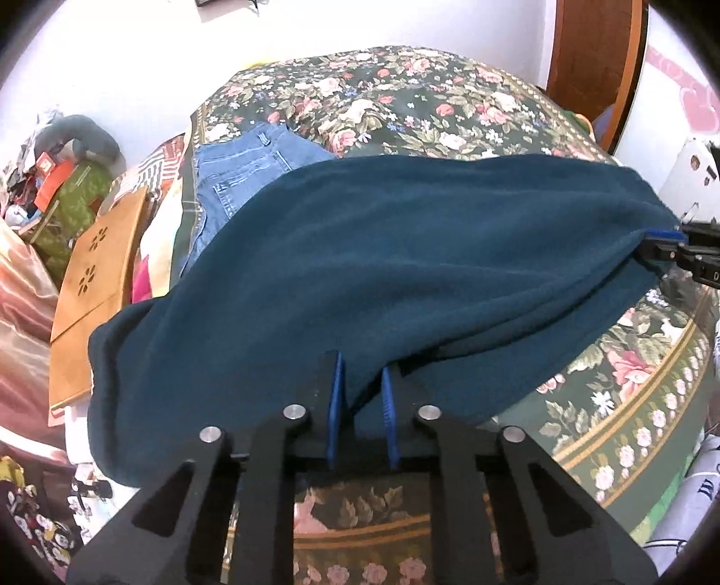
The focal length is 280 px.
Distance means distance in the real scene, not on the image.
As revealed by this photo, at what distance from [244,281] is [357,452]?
0.467 feet

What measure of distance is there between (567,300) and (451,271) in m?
0.071

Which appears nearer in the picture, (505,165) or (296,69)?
(505,165)

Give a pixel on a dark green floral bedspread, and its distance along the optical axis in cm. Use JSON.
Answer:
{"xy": [405, 104], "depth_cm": 32.7}

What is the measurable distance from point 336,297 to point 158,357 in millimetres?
157

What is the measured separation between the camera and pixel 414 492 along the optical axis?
0.296ft

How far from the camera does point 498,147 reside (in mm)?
284

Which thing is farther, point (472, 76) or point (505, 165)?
point (472, 76)

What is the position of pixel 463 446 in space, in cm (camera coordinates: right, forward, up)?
(2.7, 6.1, -4.1)

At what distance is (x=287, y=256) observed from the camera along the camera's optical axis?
0.620 ft

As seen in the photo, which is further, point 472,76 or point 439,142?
point 472,76

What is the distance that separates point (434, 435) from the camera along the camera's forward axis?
68mm

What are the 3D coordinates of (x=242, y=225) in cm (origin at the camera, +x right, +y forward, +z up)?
(-10.3, 22.1, 5.7)

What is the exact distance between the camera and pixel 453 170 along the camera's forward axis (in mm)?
228

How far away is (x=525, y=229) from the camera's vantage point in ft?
0.519

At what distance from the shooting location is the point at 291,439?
68 millimetres

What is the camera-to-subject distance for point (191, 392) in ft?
0.490

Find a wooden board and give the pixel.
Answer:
(99,269)

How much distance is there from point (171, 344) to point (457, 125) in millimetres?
409
